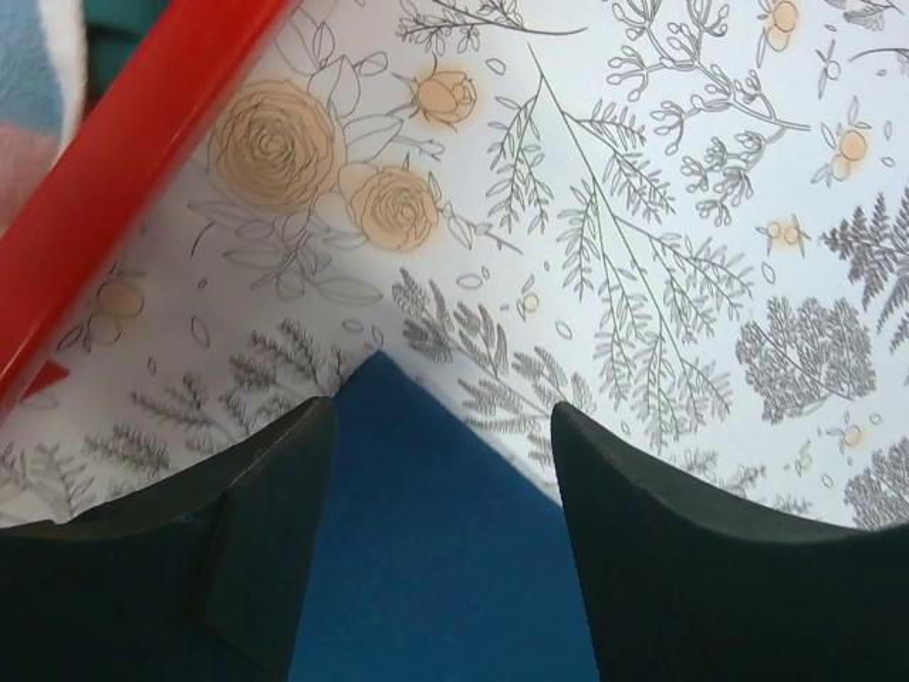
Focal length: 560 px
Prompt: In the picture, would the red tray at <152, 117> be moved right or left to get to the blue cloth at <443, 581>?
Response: right

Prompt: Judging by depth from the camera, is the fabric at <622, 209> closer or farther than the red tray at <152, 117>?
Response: farther

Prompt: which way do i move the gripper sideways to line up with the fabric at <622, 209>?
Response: right

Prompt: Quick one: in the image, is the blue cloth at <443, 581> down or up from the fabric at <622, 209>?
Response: down

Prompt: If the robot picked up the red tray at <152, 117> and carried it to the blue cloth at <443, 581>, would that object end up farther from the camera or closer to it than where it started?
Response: farther

